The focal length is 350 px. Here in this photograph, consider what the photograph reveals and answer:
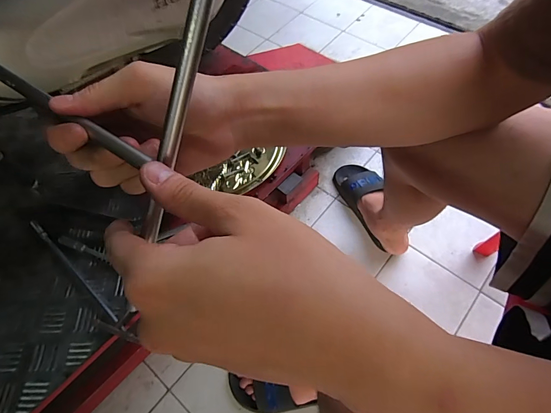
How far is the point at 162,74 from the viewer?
8.77 inches

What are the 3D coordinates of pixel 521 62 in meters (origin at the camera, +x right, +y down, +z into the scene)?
(0.190, -0.111, 0.272)

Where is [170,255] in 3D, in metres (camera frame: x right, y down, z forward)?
(-0.042, 0.020, 0.142)

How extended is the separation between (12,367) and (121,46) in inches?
17.52

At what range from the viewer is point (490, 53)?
0.28m

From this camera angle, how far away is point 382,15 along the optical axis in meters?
1.31

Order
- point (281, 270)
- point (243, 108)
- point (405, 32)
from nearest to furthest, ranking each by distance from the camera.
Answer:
1. point (281, 270)
2. point (243, 108)
3. point (405, 32)

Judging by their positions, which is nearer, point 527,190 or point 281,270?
point 281,270

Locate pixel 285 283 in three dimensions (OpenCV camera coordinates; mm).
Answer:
(4, 28, 128)

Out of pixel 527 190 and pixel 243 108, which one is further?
pixel 527 190

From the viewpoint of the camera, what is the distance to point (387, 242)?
81.7 centimetres

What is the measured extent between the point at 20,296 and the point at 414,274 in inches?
30.47

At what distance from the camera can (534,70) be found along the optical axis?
0.897 feet

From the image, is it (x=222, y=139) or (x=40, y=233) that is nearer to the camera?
(x=222, y=139)

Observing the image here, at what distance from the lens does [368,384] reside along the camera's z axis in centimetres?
12.3

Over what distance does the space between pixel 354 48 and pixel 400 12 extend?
0.30m

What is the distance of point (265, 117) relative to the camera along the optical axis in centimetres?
26.6

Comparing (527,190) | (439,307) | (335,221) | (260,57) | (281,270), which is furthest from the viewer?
(260,57)

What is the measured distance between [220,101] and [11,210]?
21.73 inches

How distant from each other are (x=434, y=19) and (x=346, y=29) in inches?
13.67

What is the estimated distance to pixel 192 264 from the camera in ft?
0.44

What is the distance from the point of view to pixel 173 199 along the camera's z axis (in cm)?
16.7

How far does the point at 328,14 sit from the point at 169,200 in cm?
139.8
